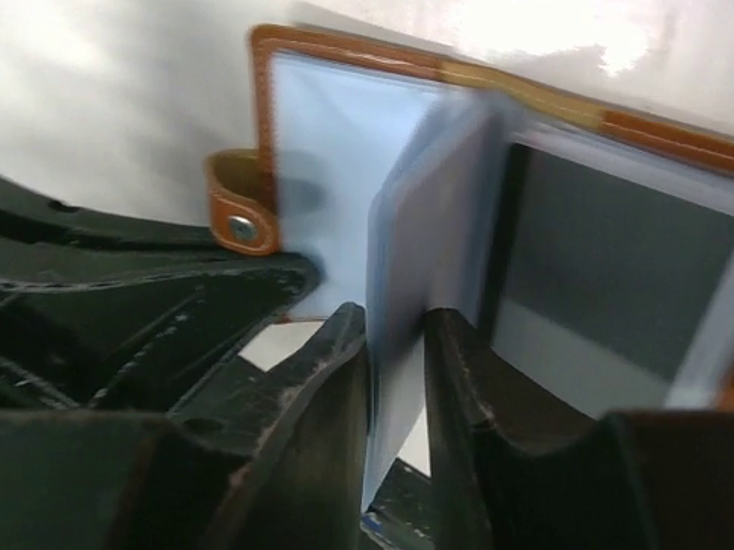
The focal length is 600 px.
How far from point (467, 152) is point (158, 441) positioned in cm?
10.9

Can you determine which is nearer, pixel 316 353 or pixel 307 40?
pixel 316 353

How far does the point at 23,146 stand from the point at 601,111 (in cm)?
31.0

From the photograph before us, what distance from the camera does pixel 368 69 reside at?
15.4 centimetres

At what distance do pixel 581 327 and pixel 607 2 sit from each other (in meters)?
0.082

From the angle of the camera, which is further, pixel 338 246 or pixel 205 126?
pixel 205 126

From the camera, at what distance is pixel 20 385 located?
0.172m

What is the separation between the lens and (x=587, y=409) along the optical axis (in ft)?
0.565

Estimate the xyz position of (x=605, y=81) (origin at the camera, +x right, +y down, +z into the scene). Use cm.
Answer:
(5.3, -4.3, 12.6)

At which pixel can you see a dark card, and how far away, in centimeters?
(617, 266), 14.3 centimeters

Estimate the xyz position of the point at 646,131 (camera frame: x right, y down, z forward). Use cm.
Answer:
(6.1, -3.1, 12.3)

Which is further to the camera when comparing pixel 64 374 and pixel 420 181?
pixel 64 374

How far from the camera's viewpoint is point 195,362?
199 mm

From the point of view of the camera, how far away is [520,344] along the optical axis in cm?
17.4

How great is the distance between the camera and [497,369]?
0.095m

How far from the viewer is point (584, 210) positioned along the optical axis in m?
0.140

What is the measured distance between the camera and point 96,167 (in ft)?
0.944

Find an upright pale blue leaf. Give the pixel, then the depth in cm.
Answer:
(433, 198), 12.0 cm
